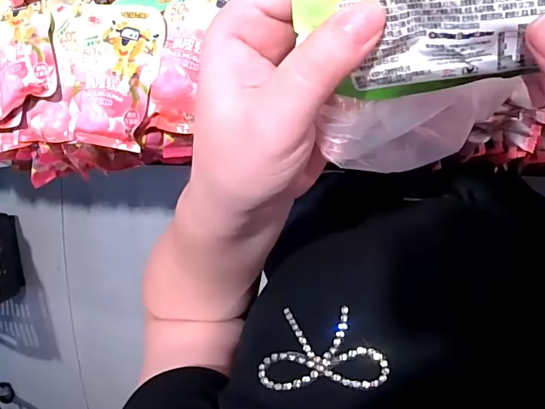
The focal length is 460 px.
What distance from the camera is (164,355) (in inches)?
11.08

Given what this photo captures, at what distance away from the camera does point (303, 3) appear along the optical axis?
0.143 metres

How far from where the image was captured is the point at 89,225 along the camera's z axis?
63.33 inches

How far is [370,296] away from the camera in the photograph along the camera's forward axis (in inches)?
9.02

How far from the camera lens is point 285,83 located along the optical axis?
0.450ft

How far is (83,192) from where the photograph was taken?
5.304 ft

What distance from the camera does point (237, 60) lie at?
154mm

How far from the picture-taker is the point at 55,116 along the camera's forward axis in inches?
14.25

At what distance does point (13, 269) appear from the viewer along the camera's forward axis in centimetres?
163.6
